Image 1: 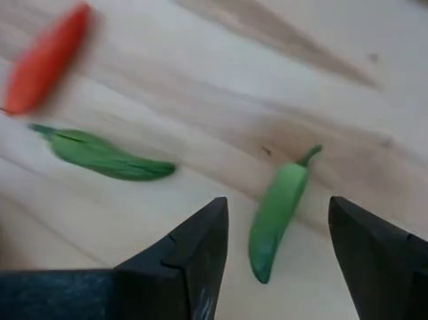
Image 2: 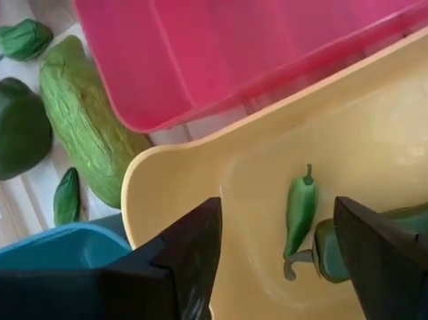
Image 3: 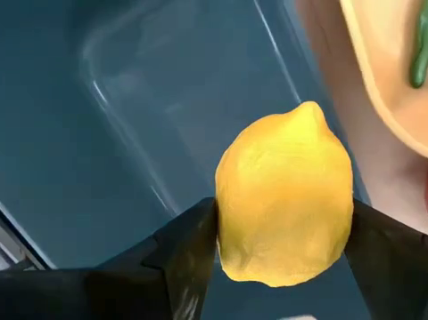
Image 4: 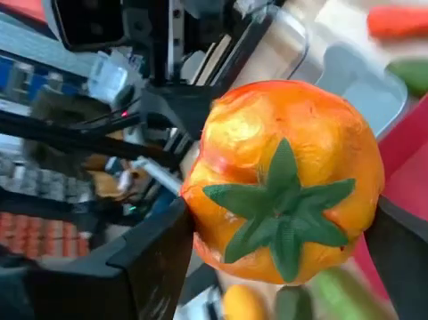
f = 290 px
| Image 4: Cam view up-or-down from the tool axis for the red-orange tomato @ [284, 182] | Up |
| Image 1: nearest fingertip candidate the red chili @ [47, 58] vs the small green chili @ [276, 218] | The small green chili |
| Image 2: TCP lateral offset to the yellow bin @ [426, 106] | 8.4 centimeters to the right |
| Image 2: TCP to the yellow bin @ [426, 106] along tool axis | 6.0 centimeters |
